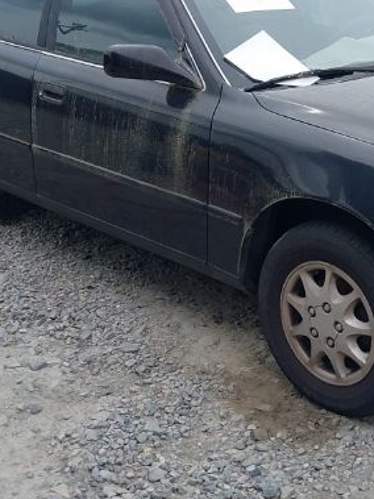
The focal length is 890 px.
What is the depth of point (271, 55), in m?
3.53
